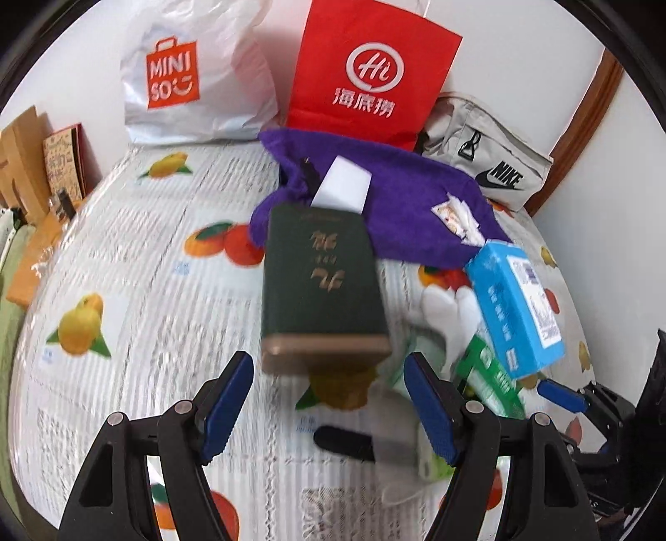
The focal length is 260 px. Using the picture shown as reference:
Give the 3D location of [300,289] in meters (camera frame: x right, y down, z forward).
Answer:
(-0.017, 0.000, 0.153)

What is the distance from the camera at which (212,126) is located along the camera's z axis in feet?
0.909

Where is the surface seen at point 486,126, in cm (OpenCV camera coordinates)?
(28.8, -29.8, 32.9)

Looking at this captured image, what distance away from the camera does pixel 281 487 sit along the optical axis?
13.6 centimetres

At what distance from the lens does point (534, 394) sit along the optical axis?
0.222 meters

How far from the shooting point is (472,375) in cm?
16.5

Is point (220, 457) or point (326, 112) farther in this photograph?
point (326, 112)

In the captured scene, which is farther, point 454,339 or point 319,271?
point 454,339

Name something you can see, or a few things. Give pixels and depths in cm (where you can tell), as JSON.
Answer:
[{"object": "fruit-print tablecloth", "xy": [137, 258], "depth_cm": 19.6}, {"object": "grey Nike pouch", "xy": [491, 162], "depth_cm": 37.0}, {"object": "white Miniso bag", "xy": [187, 75]}, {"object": "red paper bag", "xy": [371, 71], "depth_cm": 27.0}, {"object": "tissue pack", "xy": [516, 304], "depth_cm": 21.2}, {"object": "dark green box", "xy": [323, 275], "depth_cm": 16.1}]

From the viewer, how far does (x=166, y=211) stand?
0.232 metres

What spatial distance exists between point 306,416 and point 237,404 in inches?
3.69

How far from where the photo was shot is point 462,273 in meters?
0.289

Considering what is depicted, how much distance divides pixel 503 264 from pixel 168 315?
33.2 cm

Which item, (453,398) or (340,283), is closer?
(453,398)

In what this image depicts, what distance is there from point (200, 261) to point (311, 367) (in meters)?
0.141

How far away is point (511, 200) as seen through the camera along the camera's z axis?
438mm

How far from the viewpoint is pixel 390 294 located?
0.247 m

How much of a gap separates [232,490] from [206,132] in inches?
16.00
